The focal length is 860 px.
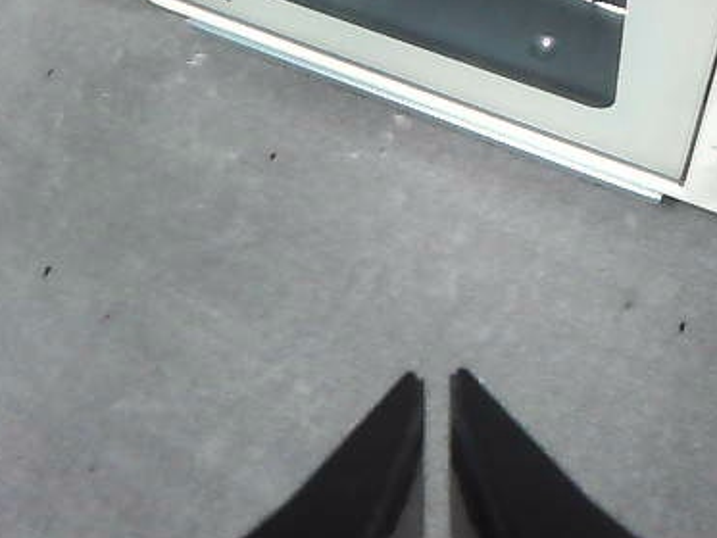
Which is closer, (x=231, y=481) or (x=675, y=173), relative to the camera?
(x=675, y=173)

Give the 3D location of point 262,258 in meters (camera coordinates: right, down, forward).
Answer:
(-0.046, -0.005, 0.426)

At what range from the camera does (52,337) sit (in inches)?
16.98

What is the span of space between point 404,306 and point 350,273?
0.103ft

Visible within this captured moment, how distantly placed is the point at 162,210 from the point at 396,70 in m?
0.140

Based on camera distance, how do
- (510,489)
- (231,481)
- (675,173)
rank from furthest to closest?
(231,481), (675,173), (510,489)

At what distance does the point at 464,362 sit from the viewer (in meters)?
0.386

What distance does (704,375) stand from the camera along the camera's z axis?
1.187 feet

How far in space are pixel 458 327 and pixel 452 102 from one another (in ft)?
0.348

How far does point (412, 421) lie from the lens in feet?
0.346

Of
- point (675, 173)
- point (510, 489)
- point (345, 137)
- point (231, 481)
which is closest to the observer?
point (510, 489)

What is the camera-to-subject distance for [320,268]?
0.418m

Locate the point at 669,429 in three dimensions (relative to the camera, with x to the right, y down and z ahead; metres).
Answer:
(0.129, 0.066, 0.357)

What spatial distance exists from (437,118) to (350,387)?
0.470 feet

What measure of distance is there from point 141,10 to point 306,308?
218mm

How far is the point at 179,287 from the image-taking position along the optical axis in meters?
0.429

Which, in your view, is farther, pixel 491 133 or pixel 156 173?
pixel 156 173

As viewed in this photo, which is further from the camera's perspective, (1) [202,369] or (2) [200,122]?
(2) [200,122]

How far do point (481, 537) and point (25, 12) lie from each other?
20.06 inches

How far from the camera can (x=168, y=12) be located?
0.500 m

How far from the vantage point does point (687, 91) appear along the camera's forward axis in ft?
0.984

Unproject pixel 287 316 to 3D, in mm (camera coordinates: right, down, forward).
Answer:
(-33, 22, 412)

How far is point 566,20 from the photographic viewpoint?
41.5 centimetres
